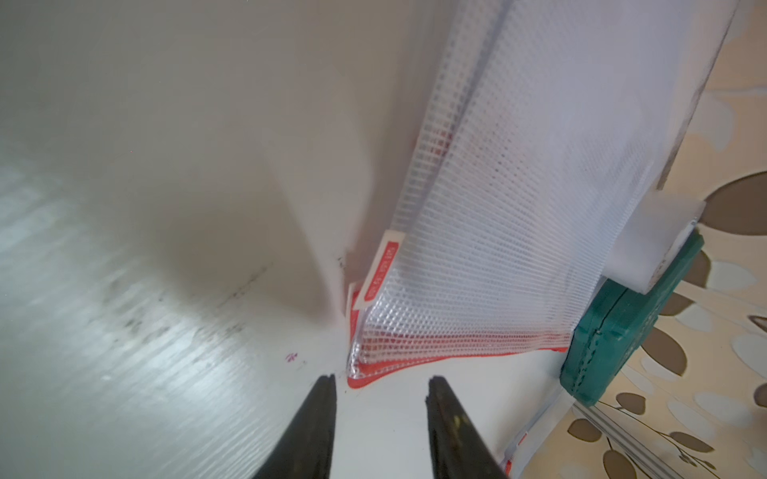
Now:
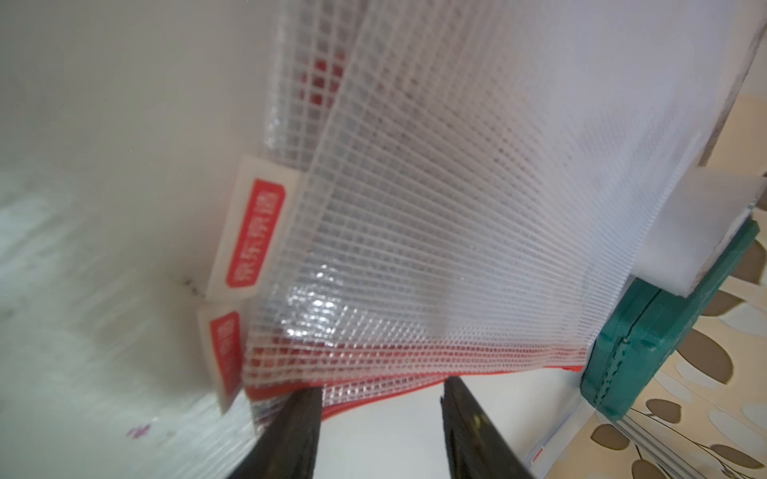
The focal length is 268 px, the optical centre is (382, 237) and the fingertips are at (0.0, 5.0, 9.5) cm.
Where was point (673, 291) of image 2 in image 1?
[635, 289]
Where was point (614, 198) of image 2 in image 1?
[590, 214]
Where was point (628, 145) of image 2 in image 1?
[600, 171]
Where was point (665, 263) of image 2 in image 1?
[629, 266]
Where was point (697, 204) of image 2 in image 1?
[653, 220]
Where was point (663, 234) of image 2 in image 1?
[628, 242]
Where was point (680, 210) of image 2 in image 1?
[641, 224]
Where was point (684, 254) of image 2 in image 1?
[642, 258]
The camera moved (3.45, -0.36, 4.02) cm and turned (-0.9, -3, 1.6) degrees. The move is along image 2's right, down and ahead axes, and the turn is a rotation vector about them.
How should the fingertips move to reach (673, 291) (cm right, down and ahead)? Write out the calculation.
Match in image 1: (635, 289)
Lens distortion: small, but non-square pixels can throw off triangulation
Depth ~ 21.8 cm
Right of the camera ~ 23.8 cm
Down from the camera ~ 4.1 cm
Offset = (right, down, depth) - fingertips = (23.8, 4.1, 21.8) - (0.0, 5.0, 9.5) = (23.8, -0.9, 12.3) cm
Would closing now pinch that exact spot? no
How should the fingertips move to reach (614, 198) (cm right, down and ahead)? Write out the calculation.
Match in image 1: (590, 214)
Lens distortion: small
With the camera's turn undone = (590, 214) rotated by (0.9, 3, -1.6) degrees = (613, 202)
Disparity in y = 202 - 198 = 4 px, too small to triangulate
Depth ~ 14.6 cm
Right of the camera = (x - centre x) * depth / focal length = (614 - 382) * 14.6 / 268 = 12.6 cm
Down from the camera = (y - centre y) * depth / focal length = (198 - 237) * 14.6 / 268 = -2.1 cm
Offset = (right, down, depth) - fingertips = (12.6, -2.1, 14.6) - (0.0, 5.0, 9.5) = (12.6, -7.1, 5.1) cm
Would closing now pinch that exact spot? no
